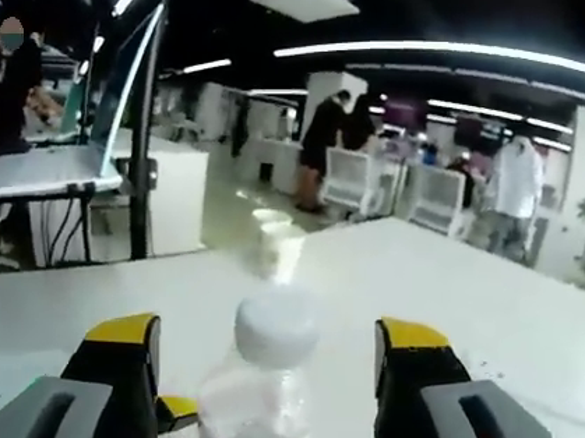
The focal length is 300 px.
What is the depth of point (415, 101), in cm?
306.5
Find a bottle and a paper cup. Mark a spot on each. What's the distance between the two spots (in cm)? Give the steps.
Bottle: pixel (254, 398), depth: about 9.8 cm
Paper cup: pixel (282, 240), depth: about 44.6 cm
Offset in the image plane: about 3.4 cm
Depth offset = 44.6 - 9.8 = 34.8 cm
Distance = sqrt(offset in the image plane^2 + depth offset^2) = sqrt(3.4^2 + 34.8^2) = 35.0 cm
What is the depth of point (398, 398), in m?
0.06
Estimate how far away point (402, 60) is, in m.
4.40
